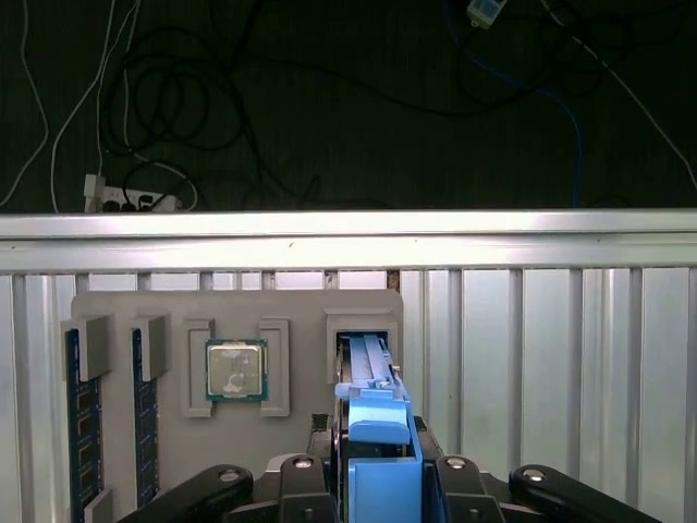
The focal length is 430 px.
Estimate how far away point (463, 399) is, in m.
0.281
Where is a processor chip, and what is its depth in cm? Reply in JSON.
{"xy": [235, 373], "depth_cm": 25.7}
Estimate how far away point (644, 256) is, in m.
0.279
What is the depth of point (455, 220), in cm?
27.6
